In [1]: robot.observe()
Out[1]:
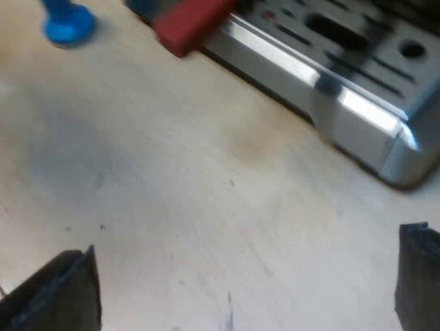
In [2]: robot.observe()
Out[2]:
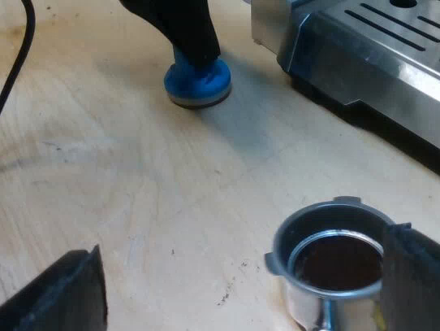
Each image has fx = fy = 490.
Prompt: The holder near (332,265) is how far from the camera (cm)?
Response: 23.7

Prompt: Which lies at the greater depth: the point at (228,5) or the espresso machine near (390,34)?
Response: point at (228,5)

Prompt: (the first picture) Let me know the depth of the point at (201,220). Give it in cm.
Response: 37.7

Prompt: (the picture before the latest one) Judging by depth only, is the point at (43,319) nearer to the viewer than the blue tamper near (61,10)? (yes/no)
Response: yes

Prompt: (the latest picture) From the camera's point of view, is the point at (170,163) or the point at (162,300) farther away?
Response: point at (170,163)

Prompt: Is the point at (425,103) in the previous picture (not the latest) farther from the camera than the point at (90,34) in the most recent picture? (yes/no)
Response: no

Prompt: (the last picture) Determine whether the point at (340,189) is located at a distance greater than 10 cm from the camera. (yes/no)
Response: yes

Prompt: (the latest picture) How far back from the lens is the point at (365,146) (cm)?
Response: 32.8

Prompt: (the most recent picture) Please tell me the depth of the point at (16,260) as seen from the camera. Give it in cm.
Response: 27.9

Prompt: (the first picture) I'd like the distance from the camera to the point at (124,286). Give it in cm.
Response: 35.8

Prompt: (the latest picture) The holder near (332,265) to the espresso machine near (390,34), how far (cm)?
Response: 16.6

